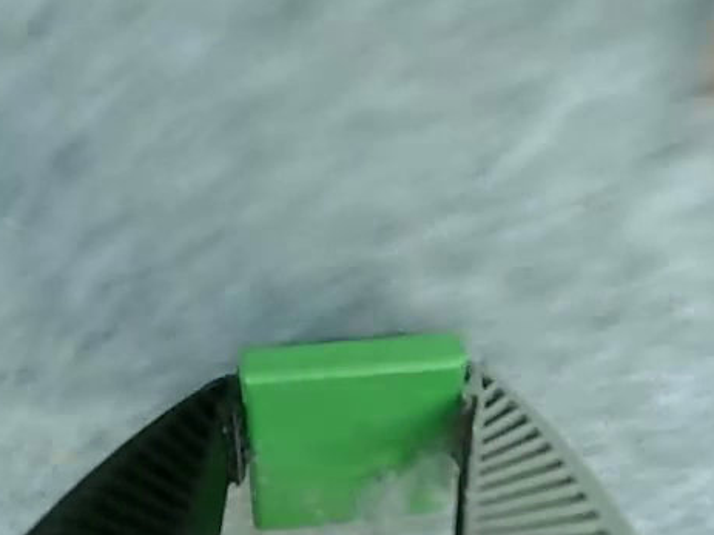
The green square — how wide is it in reality in cm? Roughly is fine.
Answer: About 3 cm
